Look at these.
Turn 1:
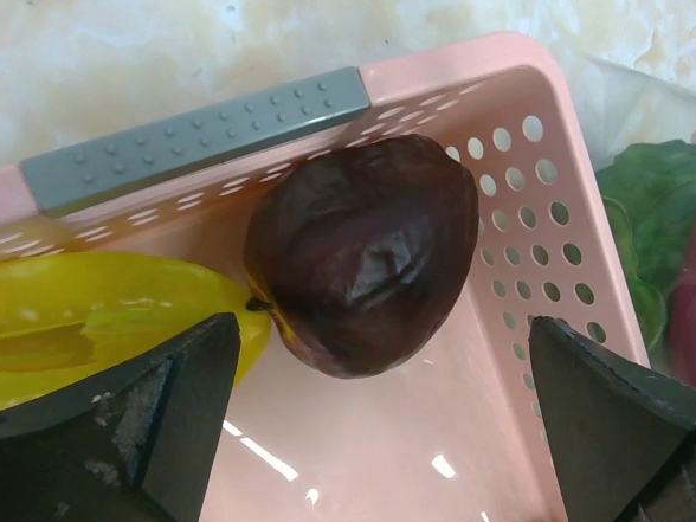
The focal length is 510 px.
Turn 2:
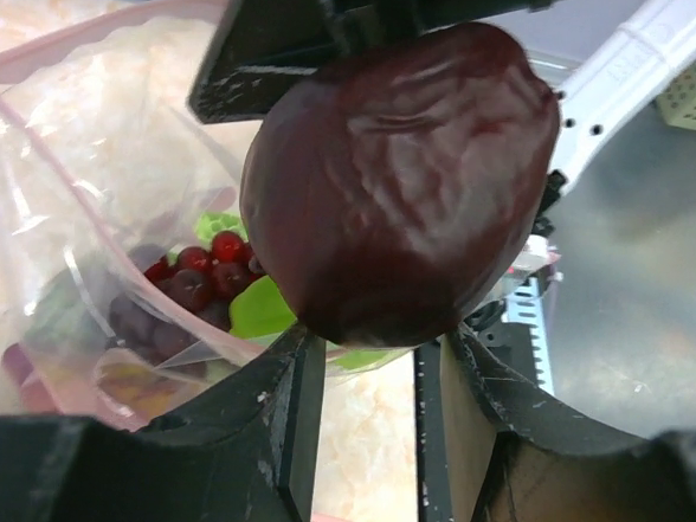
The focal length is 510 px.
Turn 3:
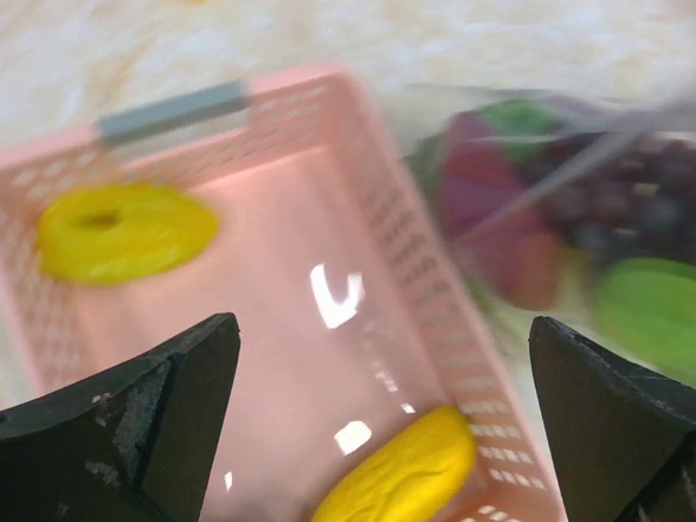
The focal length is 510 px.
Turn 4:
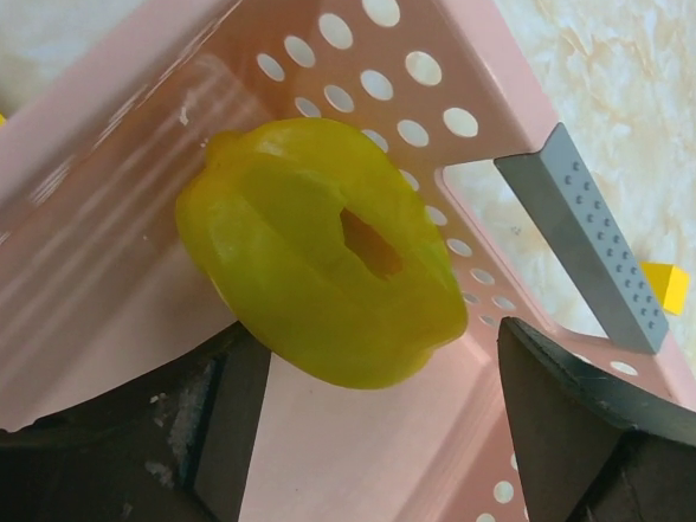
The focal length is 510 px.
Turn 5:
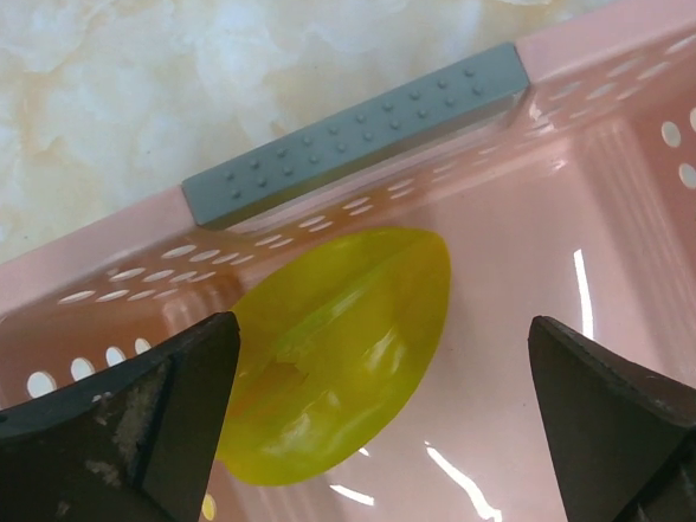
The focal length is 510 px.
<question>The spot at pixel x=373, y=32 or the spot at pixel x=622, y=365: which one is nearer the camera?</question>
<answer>spot at pixel x=622, y=365</answer>
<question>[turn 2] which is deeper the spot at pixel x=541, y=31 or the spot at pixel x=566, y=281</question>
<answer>spot at pixel x=541, y=31</answer>
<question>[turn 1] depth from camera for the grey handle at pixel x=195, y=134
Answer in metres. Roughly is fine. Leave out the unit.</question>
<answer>0.12</answer>
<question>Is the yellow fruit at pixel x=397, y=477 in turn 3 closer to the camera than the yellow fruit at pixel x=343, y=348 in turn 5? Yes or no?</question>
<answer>no</answer>
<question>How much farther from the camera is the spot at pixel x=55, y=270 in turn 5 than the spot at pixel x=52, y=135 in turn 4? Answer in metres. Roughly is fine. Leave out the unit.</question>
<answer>0.04</answer>
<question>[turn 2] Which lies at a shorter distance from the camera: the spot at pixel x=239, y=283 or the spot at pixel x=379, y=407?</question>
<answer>spot at pixel x=239, y=283</answer>
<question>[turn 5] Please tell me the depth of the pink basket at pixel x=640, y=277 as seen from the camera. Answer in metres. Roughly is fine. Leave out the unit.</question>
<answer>0.18</answer>
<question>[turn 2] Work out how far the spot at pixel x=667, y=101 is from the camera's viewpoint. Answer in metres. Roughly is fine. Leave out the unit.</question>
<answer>0.64</answer>
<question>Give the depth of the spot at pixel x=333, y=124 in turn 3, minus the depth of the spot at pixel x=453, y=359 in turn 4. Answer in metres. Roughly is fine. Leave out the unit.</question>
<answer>0.13</answer>
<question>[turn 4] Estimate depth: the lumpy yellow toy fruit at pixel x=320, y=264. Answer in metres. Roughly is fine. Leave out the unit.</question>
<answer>0.11</answer>
